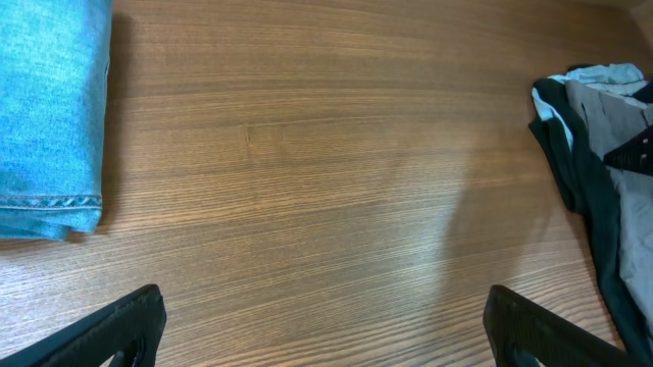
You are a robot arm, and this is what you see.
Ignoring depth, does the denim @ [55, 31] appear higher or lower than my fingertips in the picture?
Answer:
higher
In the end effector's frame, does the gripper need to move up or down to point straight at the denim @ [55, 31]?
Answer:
up
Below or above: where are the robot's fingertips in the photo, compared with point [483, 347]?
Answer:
above
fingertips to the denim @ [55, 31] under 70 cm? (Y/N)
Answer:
Y
